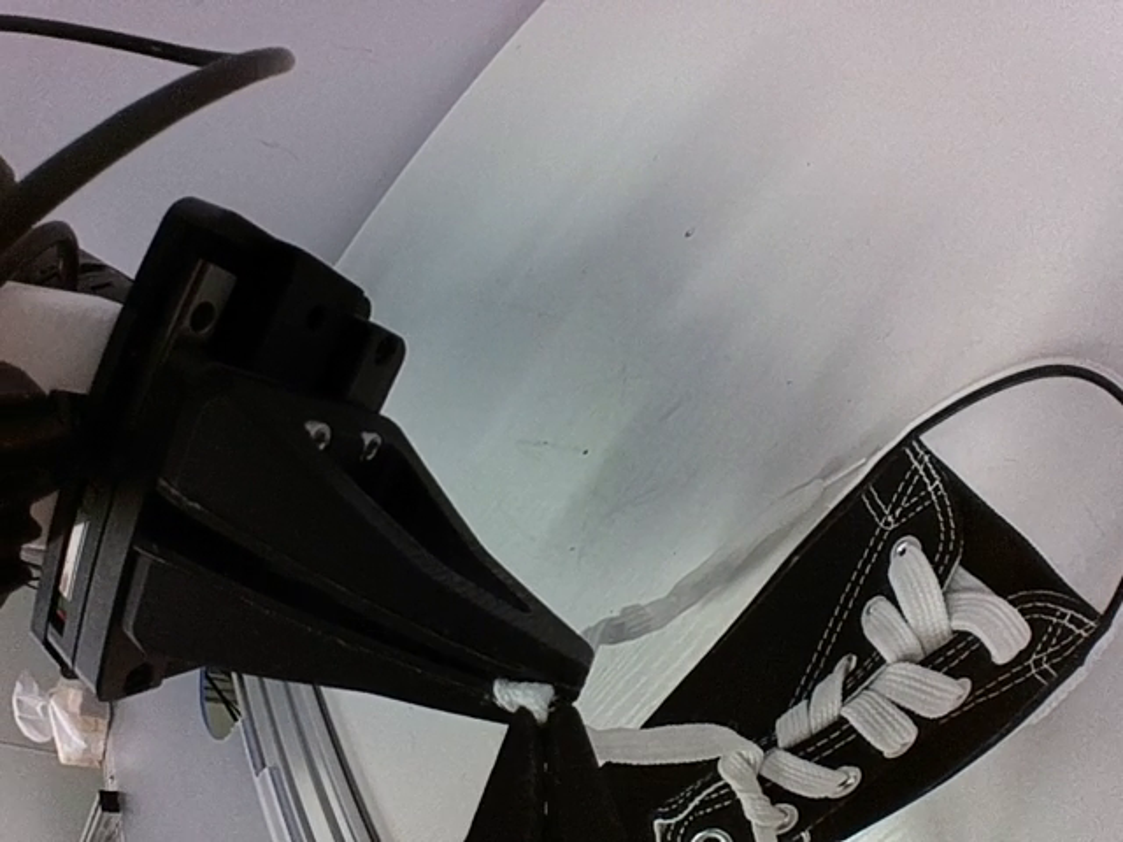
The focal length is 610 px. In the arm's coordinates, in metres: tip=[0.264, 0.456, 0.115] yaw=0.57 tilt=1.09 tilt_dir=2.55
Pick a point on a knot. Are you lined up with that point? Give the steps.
Knot: pixel (516, 697)
Spot straight below the gripper: (737, 711)
Gap right in the picture ≈ -0.002 m
Gap up in the picture ≈ 0.004 m
Picture right, in the arm's axes = (cos(yaw), sin(yaw)) = (cos(0.57), sin(0.57)) = (0.842, 0.540)
Picture up, in the arm's axes = (-sin(yaw), cos(yaw)) = (-0.540, 0.842)
Move = gap right × picture right + gap up × picture up = -0.002 × (0.842, 0.540) + 0.004 × (-0.540, 0.842) = (-0.004, 0.002) m
New position = tip + move = (0.264, 0.456) + (-0.004, 0.002) = (0.260, 0.458) m
Length of the move = √((-0.004)² + 0.002²) = 0.004 m
Lined up (within 0.02 m)? 0.004 < 0.02, so yes
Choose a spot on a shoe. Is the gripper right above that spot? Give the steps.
Shoe: pixel (944, 604)
Spot straight below the gripper: (737, 711)
Gap right in the picture ≈ 0.061 m
Gap up in the picture ≈ 0.017 m
Picture right, in the arm's axes = (cos(yaw), sin(yaw)) = (cos(0.57), sin(0.57)) = (0.842, 0.540)
Picture up, in the arm's axes = (-sin(yaw), cos(yaw)) = (-0.540, 0.842)
Move = gap right × picture right + gap up × picture up = 0.061 × (0.842, 0.540) + 0.017 × (-0.540, 0.842) = (0.042, 0.047) m
New position = tip + move = (0.264, 0.456) + (0.042, 0.047) = (0.306, 0.503) m
Length of the move = √(0.042² + 0.047²) = 0.063 m
Lined up (within 0.02 m)? 0.063 ≥ 0.02, so no
